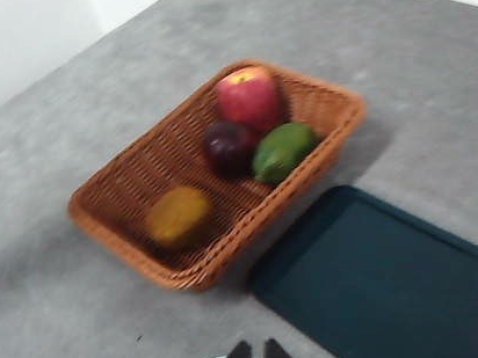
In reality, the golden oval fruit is 6.9 centimeters wide.
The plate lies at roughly 45.1 centimeters from the camera.
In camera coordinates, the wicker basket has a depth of 57.4 centimeters.
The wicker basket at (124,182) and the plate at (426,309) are 33.8 centimeters apart.
